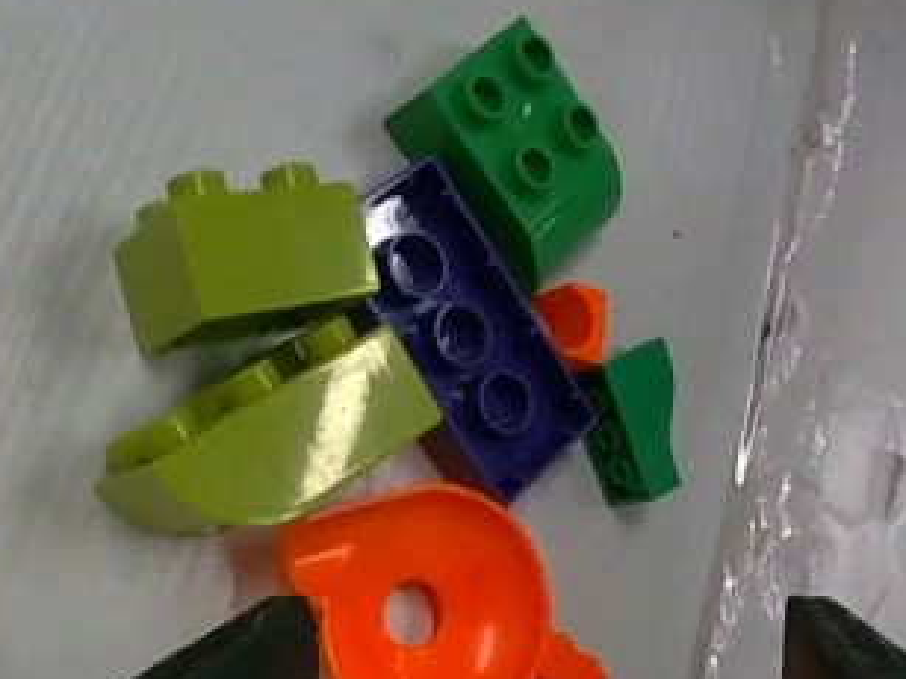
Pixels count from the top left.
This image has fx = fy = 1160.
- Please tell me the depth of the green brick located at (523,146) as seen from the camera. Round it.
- 22 centimeters.
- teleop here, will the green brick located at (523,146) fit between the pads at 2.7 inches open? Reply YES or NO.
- YES.
